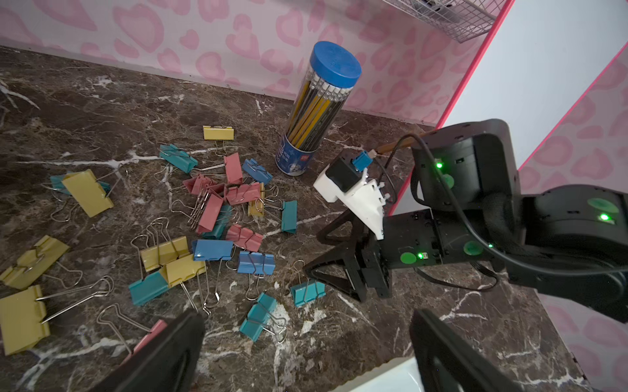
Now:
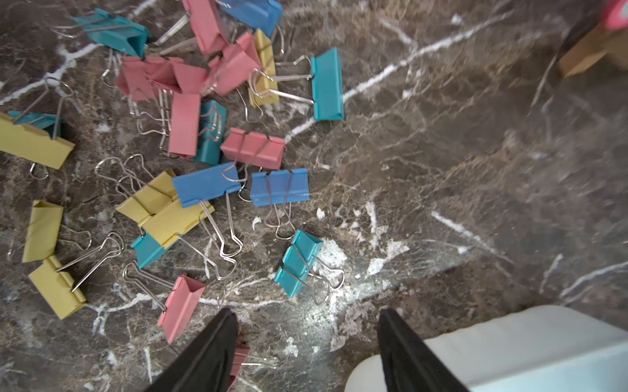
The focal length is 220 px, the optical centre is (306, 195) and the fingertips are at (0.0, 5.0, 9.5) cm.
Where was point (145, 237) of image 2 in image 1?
[145, 281]
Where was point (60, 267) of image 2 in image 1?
[40, 297]
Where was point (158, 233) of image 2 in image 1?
[170, 274]
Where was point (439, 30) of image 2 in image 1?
[339, 207]
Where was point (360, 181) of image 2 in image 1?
[301, 269]
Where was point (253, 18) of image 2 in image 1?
[259, 177]
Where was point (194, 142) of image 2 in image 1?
[213, 224]
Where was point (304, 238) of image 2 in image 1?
[266, 298]
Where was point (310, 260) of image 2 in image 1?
[268, 314]
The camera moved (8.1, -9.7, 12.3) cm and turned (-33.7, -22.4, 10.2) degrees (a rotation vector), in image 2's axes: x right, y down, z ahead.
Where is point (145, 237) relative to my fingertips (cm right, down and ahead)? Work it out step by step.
In image 1: (145, 281)
Lens distortion: small
Corrected for the turn = (145, 281) rotated by (33.7, 22.4, -10.2) degrees = (262, 158)
Parallax in x = 262 - 145 = 117 px
Pixels from centre = 262 - 306 = -44 px
Depth = (focal length * move right - pixels from centre * move ahead) / parallax = (220 * 8.1 - (-44) * 12.3) / 117 = (1782 - (-541.2)) / 117 = 2323.2 / 117 = 19.9 cm
Right of the camera ≈ -14.6 cm
Down from the camera ≈ 3.6 cm
Offset = (right, down, depth) - fingertips = (-14.6, 3.6, 19.9) - (0.0, 5.0, 9.5) = (-14.6, -1.4, 10.4) cm
If I closed now, would that point be between the fingertips? no
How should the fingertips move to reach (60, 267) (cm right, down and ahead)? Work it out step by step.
In image 1: (40, 297)
Lens distortion: small
Corrected for the turn = (40, 297) rotated by (33.7, 22.4, -10.2) degrees = (207, 176)
Parallax in x = 207 - 60 = 147 px
Pixels from centre = 207 - 306 = -99 px
Depth = (focal length * move right - pixels from centre * move ahead) / parallax = (220 * 8.1 - (-99) * 12.3) / 147 = (1782 - (-1217.7)) / 147 = 2999.7 / 147 = 20.4 cm
Right of the camera ≈ -22.9 cm
Down from the camera ≈ 6.3 cm
Offset = (right, down, depth) - fingertips = (-22.9, 6.3, 20.4) - (0.0, 5.0, 9.5) = (-22.9, 1.3, 10.9) cm
If I closed now, would that point be between the fingertips? no
